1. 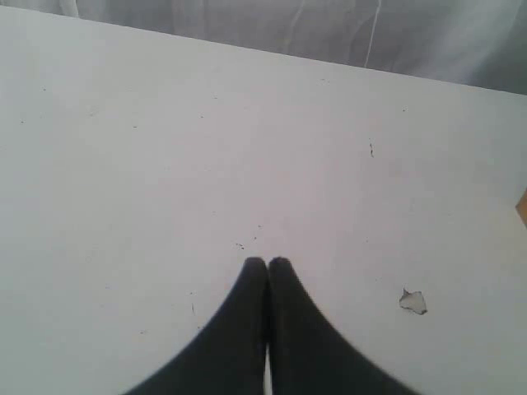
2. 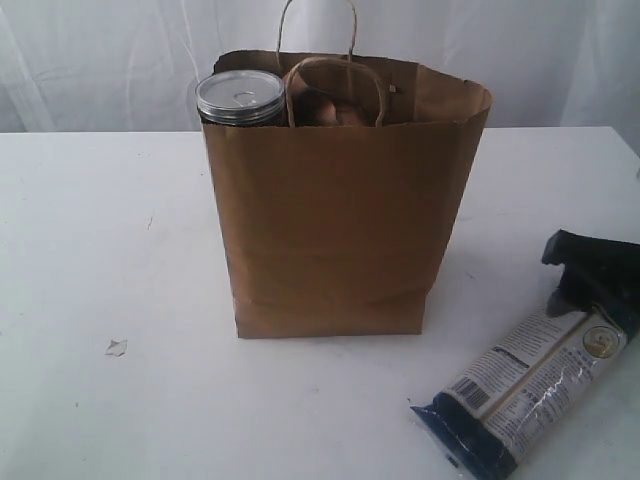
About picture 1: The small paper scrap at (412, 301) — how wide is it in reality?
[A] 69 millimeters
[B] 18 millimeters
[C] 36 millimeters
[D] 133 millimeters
[B] 18 millimeters
